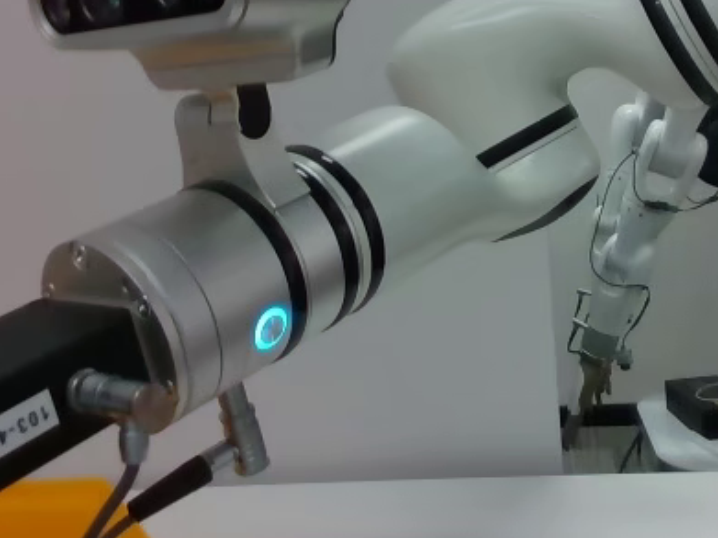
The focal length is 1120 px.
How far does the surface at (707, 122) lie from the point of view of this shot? Maybe 1.85 m.
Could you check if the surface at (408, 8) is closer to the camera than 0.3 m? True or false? False
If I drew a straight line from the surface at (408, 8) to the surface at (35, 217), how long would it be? My estimate is 0.27 m.
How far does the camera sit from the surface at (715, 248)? Roughly 2.35 m from the viewpoint.
